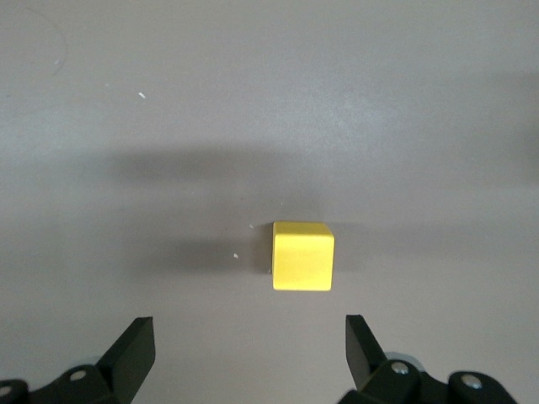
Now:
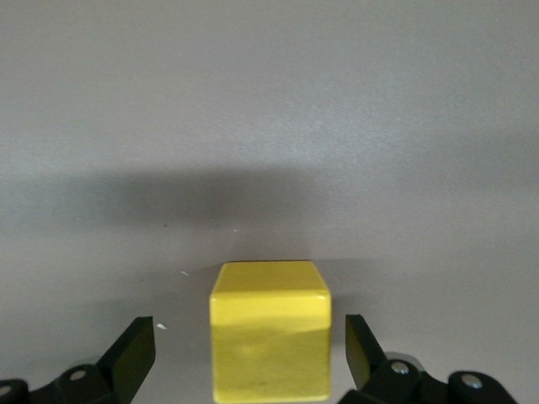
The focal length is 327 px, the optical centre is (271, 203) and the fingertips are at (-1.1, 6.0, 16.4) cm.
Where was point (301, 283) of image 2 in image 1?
[319, 232]
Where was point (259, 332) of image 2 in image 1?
[298, 254]
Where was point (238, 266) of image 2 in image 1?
[283, 223]
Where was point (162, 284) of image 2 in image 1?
[238, 232]
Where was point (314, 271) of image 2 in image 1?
[326, 228]
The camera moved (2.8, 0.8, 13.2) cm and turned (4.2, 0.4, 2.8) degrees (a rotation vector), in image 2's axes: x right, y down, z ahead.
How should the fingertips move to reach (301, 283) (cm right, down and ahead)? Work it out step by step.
Same point in image 1: (319, 232)
Lens distortion: small
Corrected for the turn = (319, 232) rotated by (-4.2, -0.4, -2.8) degrees = (319, 254)
Shift in y = 254 − 283 = -29 px
Pixels from centre = 254 − 203 = 51 px
Depth = (focal length × move down − pixels from centre × move ahead) ÷ shift = (327 × 0.8 − 51 × 13.2) ÷ (-29) = (261.6 − 673.2) ÷ (-29) = -411.6 ÷ (-29) = 14.2 cm
Right of the camera = (x − centre x) × depth ÷ focal length = (301 − 271) × 14.2 ÷ 327 = 1.3 cm
Down from the camera = (y − centre y) × depth ÷ focal length = (283 − 203) × 14.2 ÷ 327 = 3.5 cm
Offset = (right, down, depth) − fingertips = (1.3, 3.5, 14.2) − (-1.1, 6.0, 16.4) = (2.4, -2.5, -2.2) cm
If I closed now, would that point be between the fingertips? no
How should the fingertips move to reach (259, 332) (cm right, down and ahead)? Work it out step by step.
Same point in image 1: (298, 254)
Lens distortion: small
Corrected for the turn = (298, 254) rotated by (-4.2, -0.4, -2.8) degrees = (299, 277)
Shift in y = 277 − 332 = -55 px
Pixels from centre = 277 − 203 = 74 px
Depth = (focal length × move down − pixels from centre × move ahead) ÷ shift = (327 × 0.8 − 74 × 13.2) ÷ (-55) = (261.6 − 976.8) ÷ (-55) = -715.2 ÷ (-55) = 13.0 cm
Right of the camera = (x − centre x) × depth ÷ focal length = (259 − 271) × 13.0 ÷ 327 = -0.5 cm
Down from the camera = (y − centre y) × depth ÷ focal length = (332 − 203) × 13.0 ÷ 327 = 5.1 cm
Offset = (right, down, depth) − fingertips = (-0.5, 5.1, 13.0) − (-1.1, 6.0, 16.4) = (0.6, -0.9, -3.4) cm
If I closed now, would that point be between the fingertips? maybe
